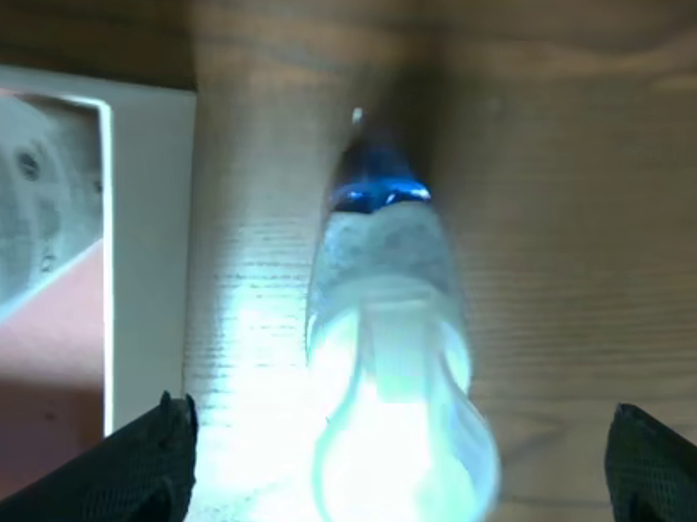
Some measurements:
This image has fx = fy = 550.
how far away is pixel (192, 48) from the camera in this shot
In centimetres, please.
Approximately 23.0 centimetres.
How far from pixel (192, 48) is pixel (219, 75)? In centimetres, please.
About 1.5 centimetres apart.
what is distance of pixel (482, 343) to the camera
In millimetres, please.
Around 274 millimetres.
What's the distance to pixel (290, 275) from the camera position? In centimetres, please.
Depth: 26.2 centimetres.
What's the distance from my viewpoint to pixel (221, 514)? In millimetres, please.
It's about 305 millimetres away.
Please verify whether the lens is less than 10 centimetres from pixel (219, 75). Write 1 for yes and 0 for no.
0
